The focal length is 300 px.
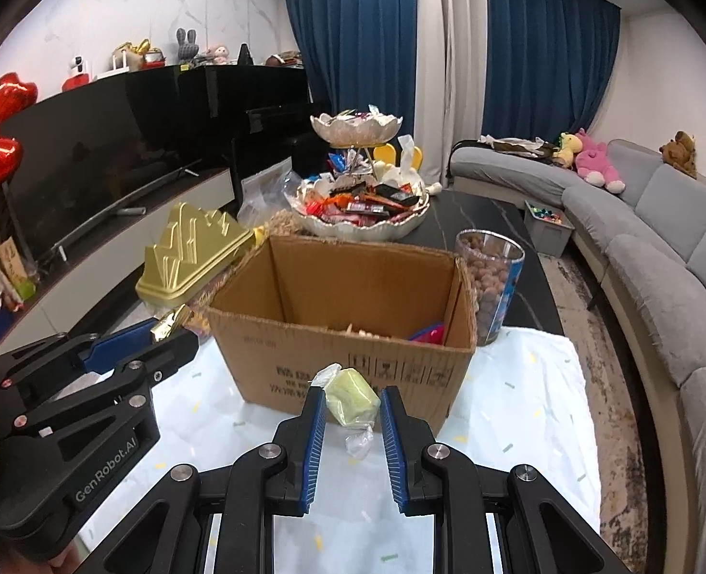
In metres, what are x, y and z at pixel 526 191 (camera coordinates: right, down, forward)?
(1.068, -0.618, 1.547)

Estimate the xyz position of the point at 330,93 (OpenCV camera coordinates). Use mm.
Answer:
(-198, -1758, 2260)

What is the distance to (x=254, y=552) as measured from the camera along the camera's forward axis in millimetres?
39

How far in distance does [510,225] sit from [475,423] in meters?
0.673

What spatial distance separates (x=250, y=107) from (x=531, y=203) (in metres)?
2.034

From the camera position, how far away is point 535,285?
1.749 feet

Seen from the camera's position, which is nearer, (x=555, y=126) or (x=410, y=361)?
(x=410, y=361)

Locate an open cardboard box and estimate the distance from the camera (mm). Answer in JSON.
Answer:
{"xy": [271, 355], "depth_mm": 251}

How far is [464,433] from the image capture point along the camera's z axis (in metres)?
0.289

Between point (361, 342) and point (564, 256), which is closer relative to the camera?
point (361, 342)

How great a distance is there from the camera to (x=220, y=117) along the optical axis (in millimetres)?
1481

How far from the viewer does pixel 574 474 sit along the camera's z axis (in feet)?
0.714

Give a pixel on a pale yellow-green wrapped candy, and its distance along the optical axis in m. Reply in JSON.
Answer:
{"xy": [351, 401], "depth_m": 0.115}

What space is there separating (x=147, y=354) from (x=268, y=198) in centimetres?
55.2

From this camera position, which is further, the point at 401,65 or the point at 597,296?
the point at 401,65

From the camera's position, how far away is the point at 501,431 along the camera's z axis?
28.7cm

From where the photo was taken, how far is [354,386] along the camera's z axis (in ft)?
0.391

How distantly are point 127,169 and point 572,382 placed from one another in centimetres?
190.0

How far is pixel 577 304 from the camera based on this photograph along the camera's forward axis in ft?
3.600
